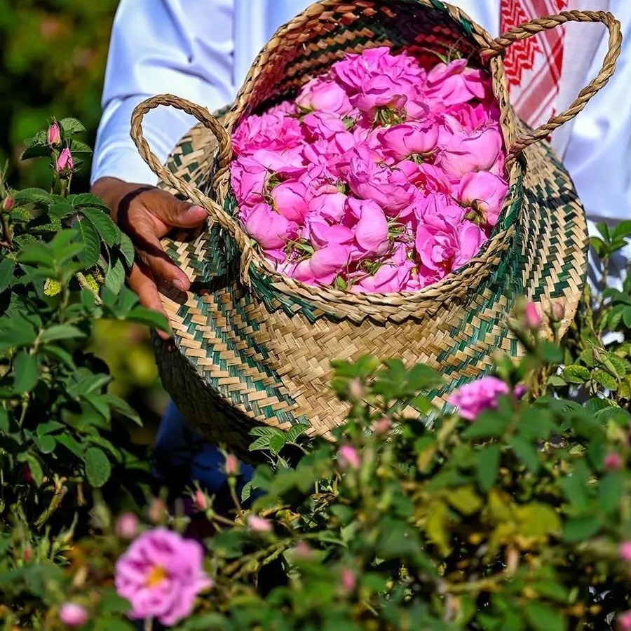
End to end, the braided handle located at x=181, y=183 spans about 0.5 feet.
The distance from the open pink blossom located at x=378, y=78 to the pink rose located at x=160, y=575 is 1.7 feet.
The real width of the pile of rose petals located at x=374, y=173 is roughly 0.7 feet.
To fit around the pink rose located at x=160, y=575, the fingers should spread 0.2 feet.
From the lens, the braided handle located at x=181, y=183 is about 4.5 feet away.
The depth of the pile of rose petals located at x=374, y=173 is 4.7 feet.
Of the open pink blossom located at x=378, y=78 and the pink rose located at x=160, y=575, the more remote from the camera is the open pink blossom.
